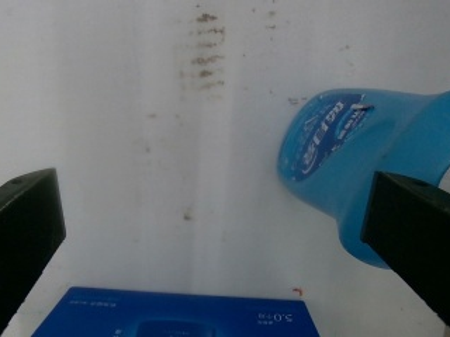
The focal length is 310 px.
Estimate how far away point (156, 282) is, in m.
0.318
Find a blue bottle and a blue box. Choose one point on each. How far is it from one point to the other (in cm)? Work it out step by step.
Blue bottle: at (362, 131), depth ≈ 15.1 cm
Blue box: at (94, 312), depth ≈ 28.7 cm
Gap in the image plane ≈ 23.1 cm
Depth gap = 28.7 - 15.1 = 13.6 cm
Distance = √(gap in the image plane² + depth gap²) = √(23.1² + 13.6²) = 26.8 cm
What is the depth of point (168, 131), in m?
0.282
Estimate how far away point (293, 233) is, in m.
0.293
